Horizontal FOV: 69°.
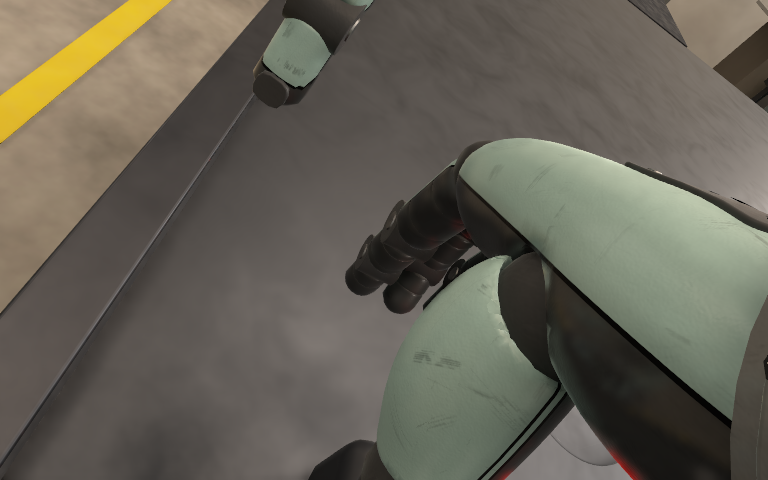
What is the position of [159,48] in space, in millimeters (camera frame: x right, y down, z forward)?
(-659, -562, 1643)

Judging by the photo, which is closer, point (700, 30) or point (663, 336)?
point (663, 336)

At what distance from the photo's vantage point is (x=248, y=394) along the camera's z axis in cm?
25.8

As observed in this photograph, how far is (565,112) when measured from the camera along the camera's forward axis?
67.5cm

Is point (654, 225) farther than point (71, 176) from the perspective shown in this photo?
No

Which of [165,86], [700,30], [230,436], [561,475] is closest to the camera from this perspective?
[230,436]

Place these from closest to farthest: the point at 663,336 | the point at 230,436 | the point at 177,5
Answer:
the point at 663,336
the point at 230,436
the point at 177,5

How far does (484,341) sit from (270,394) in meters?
0.197

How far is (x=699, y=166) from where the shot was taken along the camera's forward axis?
2.749ft

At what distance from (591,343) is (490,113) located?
1.700 ft

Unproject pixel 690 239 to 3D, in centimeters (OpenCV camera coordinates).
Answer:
(3.8, 0.0, 7.0)

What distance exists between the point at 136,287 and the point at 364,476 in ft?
0.609

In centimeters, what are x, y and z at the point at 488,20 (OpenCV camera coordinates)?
(13.4, -28.2, 71.9)

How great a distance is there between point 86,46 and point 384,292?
1.589 metres

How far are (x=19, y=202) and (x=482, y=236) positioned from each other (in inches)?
50.99

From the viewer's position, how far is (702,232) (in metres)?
0.071

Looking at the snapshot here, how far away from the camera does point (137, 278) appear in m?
0.262

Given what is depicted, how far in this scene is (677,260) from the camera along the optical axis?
0.222 feet

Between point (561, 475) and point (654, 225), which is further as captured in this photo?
point (561, 475)

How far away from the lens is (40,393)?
0.191m

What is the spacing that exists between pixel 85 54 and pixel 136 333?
1496 mm

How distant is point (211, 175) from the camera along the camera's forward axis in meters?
0.322

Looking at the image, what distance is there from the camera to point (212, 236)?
0.298 meters
